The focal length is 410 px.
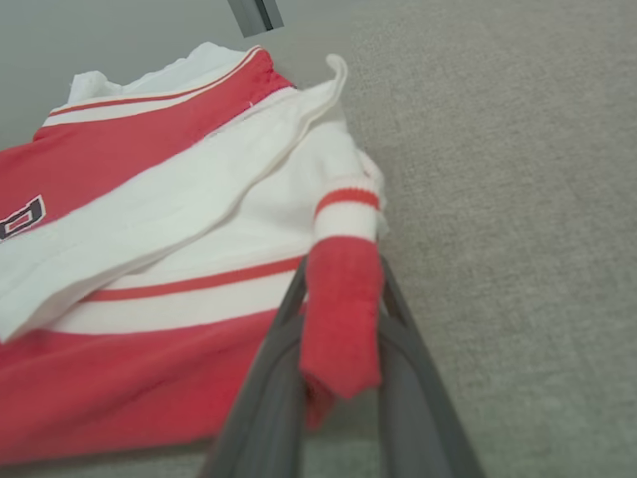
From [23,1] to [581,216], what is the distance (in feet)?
2.522

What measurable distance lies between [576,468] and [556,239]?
0.066 m

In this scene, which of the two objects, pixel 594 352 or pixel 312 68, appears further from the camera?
pixel 312 68

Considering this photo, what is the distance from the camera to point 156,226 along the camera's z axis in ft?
0.449

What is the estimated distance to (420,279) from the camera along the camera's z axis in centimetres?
12.9

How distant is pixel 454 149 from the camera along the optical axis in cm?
16.2

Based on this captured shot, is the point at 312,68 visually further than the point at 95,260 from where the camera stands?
Yes

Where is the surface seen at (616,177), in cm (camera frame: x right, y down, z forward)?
(10.2, -2.1, 13.1)

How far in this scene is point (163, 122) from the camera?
234mm

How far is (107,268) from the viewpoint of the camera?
0.129 metres

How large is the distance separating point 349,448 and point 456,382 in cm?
3.4

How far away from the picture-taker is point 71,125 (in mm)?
255

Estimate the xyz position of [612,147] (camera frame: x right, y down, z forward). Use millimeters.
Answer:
(107, -33, 139)

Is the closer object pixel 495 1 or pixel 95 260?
pixel 95 260

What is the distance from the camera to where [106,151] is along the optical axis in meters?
0.228

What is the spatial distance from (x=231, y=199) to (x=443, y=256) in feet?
0.236

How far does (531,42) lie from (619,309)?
0.153 metres

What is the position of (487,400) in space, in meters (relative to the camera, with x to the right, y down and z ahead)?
(0.044, 0.042, 0.102)

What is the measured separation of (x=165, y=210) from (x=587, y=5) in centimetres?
24.1

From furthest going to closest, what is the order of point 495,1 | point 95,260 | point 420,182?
point 495,1, point 420,182, point 95,260

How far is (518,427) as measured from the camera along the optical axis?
9.6 cm

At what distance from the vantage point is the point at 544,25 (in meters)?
0.206

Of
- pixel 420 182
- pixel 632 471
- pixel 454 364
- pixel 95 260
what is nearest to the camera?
pixel 632 471
